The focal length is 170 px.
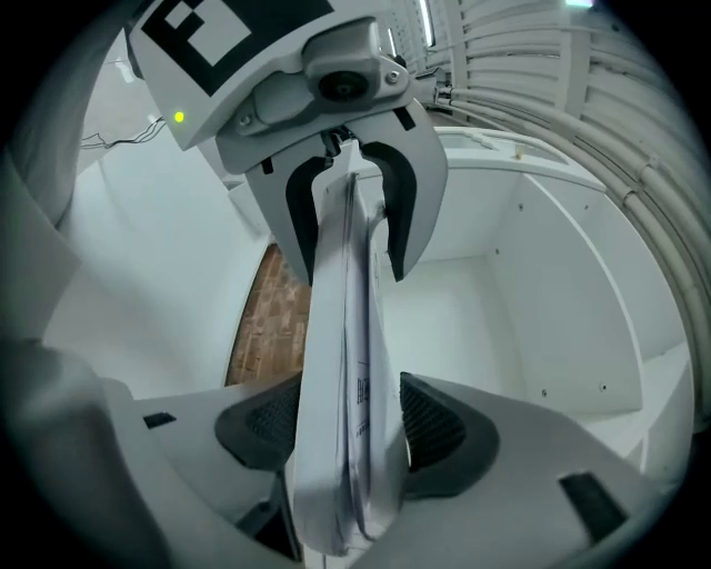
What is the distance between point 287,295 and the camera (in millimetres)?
631

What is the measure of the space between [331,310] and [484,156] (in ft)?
1.095

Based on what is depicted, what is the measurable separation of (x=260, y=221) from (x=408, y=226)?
74.2 cm

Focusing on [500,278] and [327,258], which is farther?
[500,278]

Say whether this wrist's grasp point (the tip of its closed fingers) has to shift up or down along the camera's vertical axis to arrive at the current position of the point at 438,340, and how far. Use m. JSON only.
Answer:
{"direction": "down", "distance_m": 0.048}

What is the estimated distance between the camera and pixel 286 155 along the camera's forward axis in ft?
0.260

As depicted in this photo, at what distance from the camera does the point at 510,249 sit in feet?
0.877

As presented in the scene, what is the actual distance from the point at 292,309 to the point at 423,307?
46.4 cm

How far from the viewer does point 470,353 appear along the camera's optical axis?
10.36 inches

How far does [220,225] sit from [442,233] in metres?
0.703

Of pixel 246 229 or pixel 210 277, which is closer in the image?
pixel 210 277

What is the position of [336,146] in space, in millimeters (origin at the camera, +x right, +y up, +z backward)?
(-13, 87, -84)

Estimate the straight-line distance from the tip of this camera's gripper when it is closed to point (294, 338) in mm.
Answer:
504

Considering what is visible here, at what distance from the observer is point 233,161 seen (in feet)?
0.248

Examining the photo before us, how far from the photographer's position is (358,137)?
74 mm

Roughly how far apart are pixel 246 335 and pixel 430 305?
2.131ft

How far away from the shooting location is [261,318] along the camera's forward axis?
597mm

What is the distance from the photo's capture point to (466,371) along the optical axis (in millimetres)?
250

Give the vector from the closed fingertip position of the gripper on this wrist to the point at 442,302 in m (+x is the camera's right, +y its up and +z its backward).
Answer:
(0.189, 0.021, -0.222)

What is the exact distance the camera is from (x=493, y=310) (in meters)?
0.287

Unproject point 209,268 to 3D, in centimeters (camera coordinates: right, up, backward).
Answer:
(-47.6, 6.2, -43.7)

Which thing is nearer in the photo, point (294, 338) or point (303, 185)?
point (303, 185)

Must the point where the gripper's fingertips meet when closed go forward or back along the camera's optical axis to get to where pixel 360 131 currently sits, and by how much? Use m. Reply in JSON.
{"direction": "back", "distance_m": 0.035}

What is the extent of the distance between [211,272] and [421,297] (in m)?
0.628

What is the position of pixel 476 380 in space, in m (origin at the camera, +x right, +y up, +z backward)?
(0.212, -0.165, -0.237)

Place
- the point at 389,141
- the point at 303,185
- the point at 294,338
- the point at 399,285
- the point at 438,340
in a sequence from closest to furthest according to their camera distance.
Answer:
1. the point at 389,141
2. the point at 303,185
3. the point at 438,340
4. the point at 399,285
5. the point at 294,338

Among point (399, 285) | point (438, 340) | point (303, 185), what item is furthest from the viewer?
point (399, 285)
